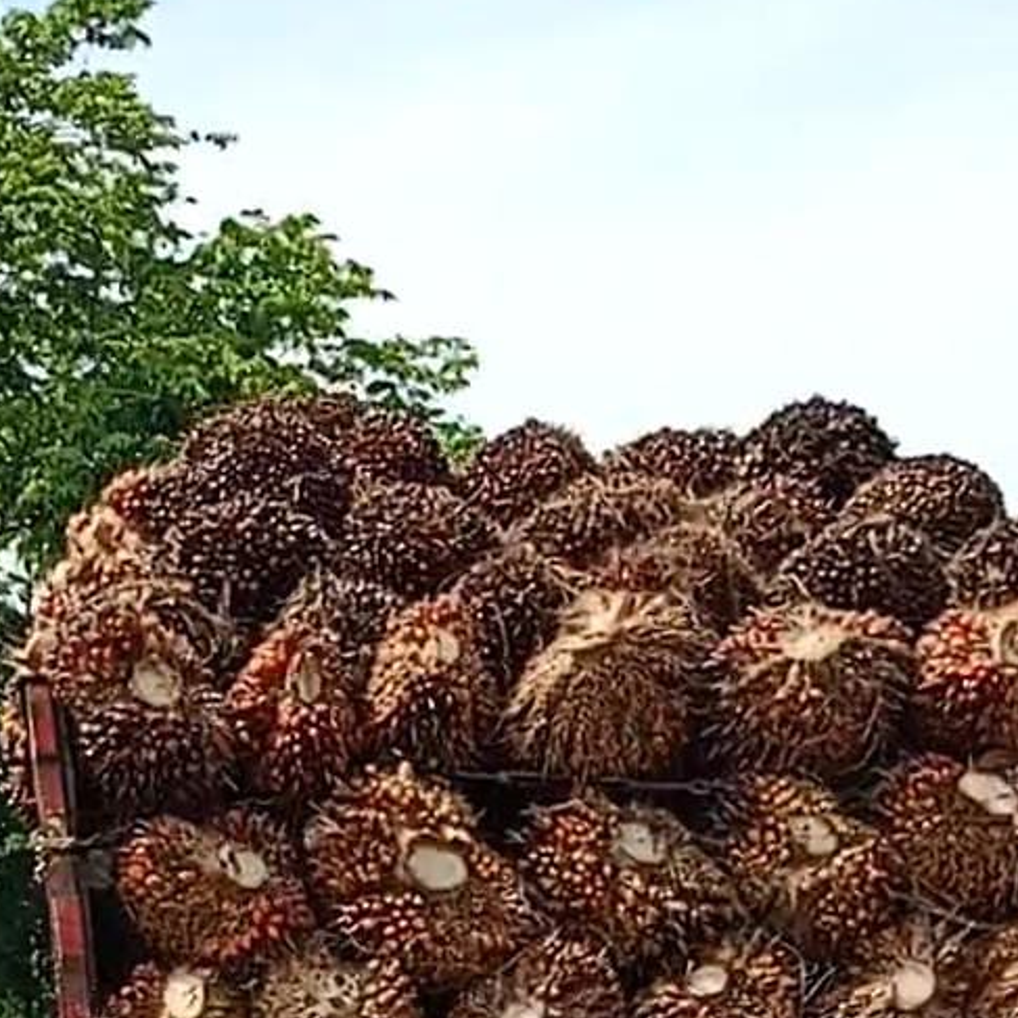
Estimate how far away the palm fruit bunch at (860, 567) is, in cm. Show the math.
Endpoints: (785, 562), (945, 604)
True span ≈ 37.9 cm
Apparent span = √((945 − 785)² + (604 − 562)²) = 165 px
Focal length ≈ 3380 px
Depth = focal length × true span / apparent span = 3380 × 37.9 / 165 = 776.4 cm
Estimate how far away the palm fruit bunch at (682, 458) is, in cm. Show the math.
Endpoints: (614, 448), (728, 486)
True span ≈ 30.0 cm
Apparent span = √((728 − 614)² + (486 − 448)²) = 120 px
Depth = focal length × true span / apparent span = 3380 × 30.0 / 120 = 845.0 cm
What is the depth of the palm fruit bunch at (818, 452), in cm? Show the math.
Endpoints: (752, 427), (884, 468)
True span ≈ 34.9 cm
Apparent span = √((884 − 752)² + (468 − 427)²) = 138 px
Depth = focal length × true span / apparent span = 3380 × 34.9 / 138 = 854.8 cm
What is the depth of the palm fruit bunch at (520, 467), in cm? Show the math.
Endpoints: (474, 504), (575, 433)
True span ≈ 30.4 cm
Apparent span = √((575 − 474)² + (504 − 433)²) = 123 px
Depth = focal length × true span / apparent span = 3380 × 30.4 / 123 = 835.4 cm
